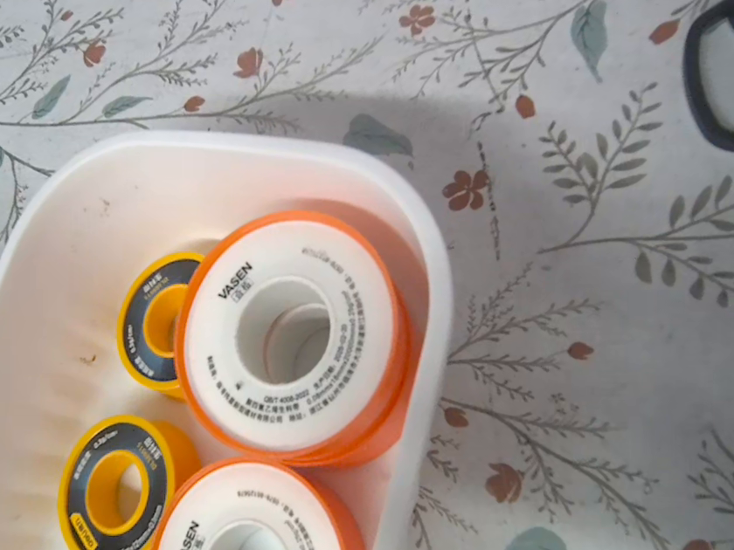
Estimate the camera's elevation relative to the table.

8.2in

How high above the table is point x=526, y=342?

0.0in

